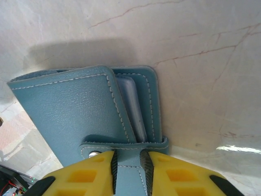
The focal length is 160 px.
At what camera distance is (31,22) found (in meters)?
0.09

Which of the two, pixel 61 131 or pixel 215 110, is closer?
pixel 215 110

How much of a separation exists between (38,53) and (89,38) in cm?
4.5

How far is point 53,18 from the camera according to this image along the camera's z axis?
8.0 cm

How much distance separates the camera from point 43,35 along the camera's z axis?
9.0 centimetres

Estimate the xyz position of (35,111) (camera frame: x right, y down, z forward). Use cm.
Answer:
(-5.4, 0.8, 9.2)

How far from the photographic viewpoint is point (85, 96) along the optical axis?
0.08 metres

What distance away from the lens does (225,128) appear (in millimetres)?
70

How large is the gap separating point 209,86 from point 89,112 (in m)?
0.06

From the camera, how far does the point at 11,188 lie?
1.374 ft

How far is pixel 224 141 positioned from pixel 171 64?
45 millimetres

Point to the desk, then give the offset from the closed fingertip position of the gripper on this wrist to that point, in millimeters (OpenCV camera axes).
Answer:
[183,41], offset (19, -56, -34)

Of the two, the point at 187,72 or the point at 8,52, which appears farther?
the point at 8,52

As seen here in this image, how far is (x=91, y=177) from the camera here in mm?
70

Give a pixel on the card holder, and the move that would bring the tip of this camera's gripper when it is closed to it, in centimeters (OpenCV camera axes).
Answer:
(69, 110), offset (-3.2, -2.9, -0.8)

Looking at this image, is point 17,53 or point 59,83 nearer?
point 59,83

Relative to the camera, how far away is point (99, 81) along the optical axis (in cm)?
6.9

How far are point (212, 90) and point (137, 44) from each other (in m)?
0.04

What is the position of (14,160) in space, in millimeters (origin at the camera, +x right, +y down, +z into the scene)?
(-222, 120, 308)
